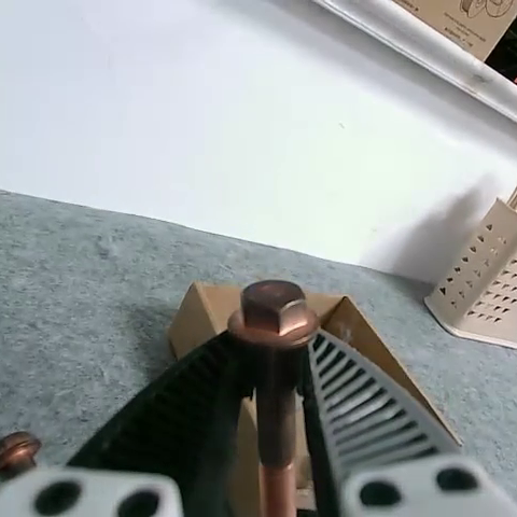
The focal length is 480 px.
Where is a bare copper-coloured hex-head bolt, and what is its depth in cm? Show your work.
Location: (14, 455)
Edge pixels: (9, 476), (22, 432)
Apparent size = √((22 − 9)² + (476 − 432)²) = 46 px
Real size ≈ 2.2 cm
Distance from the camera = focal length × real size ÷ apparent size = 480 × 2.2 ÷ 46 = 23.0 cm
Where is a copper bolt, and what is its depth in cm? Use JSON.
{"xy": [275, 320], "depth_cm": 11.3}
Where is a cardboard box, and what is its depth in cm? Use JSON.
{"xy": [474, 24], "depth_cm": 51.5}
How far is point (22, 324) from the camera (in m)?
0.322
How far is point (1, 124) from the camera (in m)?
0.413
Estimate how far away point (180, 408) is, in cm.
9.7
